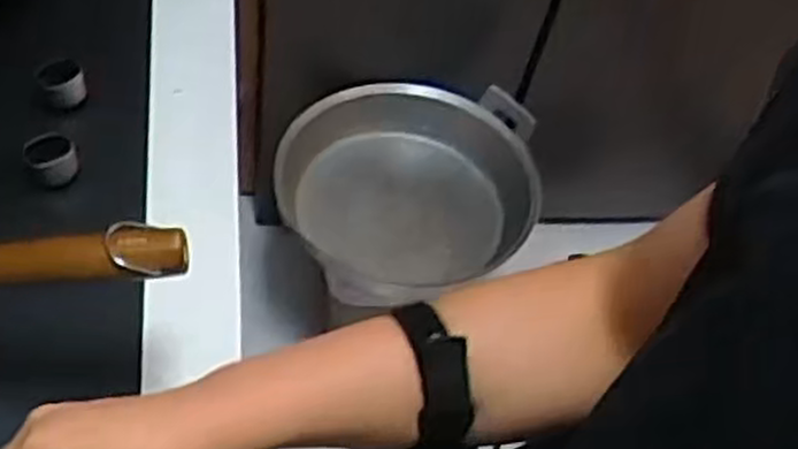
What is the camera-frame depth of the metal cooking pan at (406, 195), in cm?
138.2
